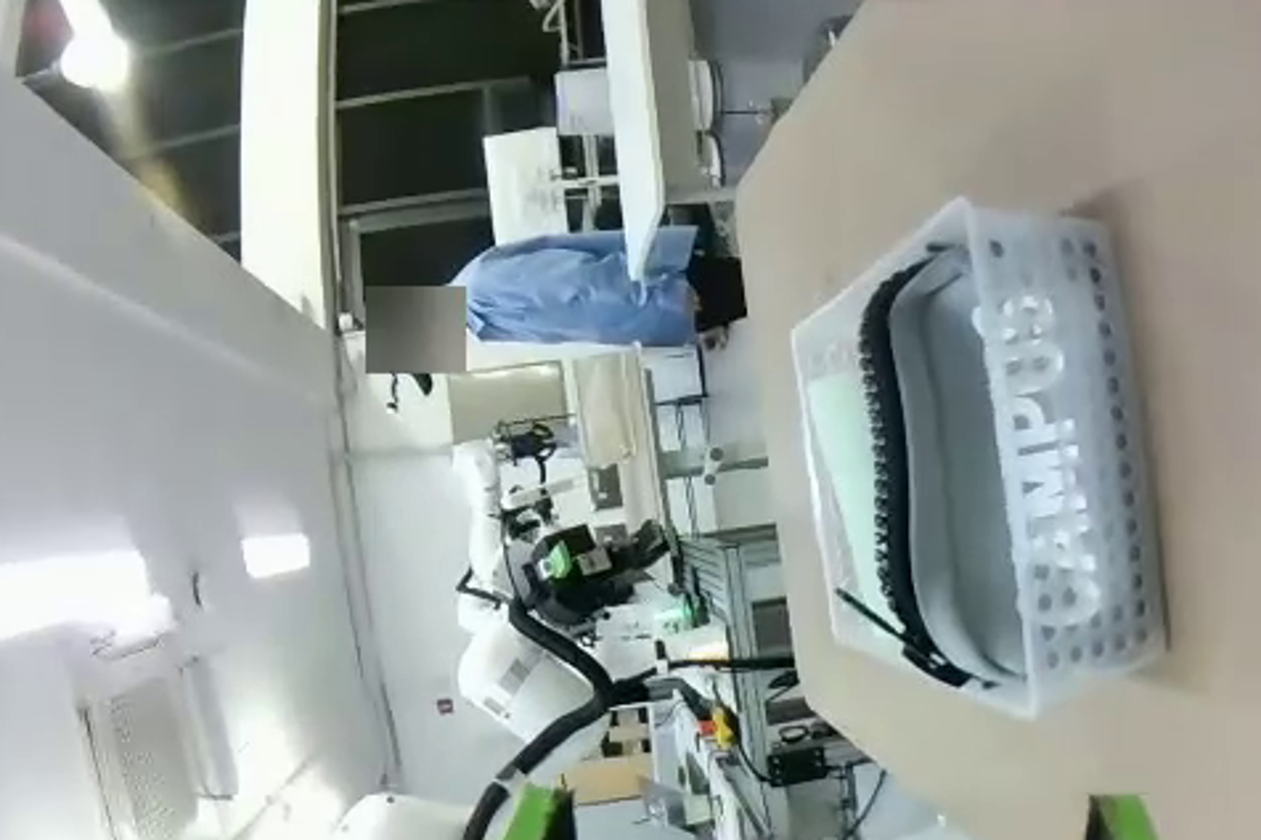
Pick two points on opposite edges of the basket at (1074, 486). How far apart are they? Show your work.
True span ≈ 21.0 cm
Opposite edges: (946, 206), (1011, 708)
Apparent span = √((1011 - 946)² + (708 - 206)²) = 506 px
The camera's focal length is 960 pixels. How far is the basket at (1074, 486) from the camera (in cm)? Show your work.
Distance from the camera = focal length · true span / apparent span = 960 · 21.0 / 506 = 39.8 cm
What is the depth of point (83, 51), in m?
3.690
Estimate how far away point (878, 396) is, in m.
0.405
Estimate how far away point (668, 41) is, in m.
1.632
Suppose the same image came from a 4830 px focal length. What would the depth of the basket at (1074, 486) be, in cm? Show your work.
Distance from the camera = focal length · true span / apparent span = 4830 · 21.0 / 506 = 200.5 cm
